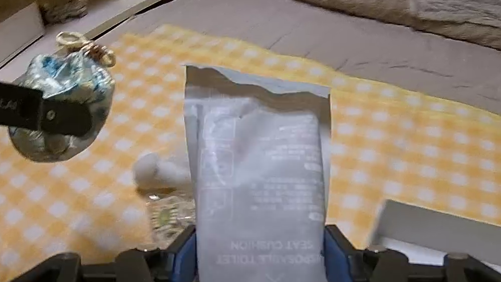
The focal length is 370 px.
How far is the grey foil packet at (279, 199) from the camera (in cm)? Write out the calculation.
True size: about 4.6 cm
Edges: (195, 200), (327, 199)
Size in pixels = sqrt((327 - 195)^2 + (200 - 199)^2) = 132 px
Depth = focal length * true size / size in pixels = 370 * 4.6 / 132 = 12.9 cm
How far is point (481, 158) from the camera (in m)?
0.43
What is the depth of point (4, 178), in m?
0.38
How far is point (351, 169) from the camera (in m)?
0.43
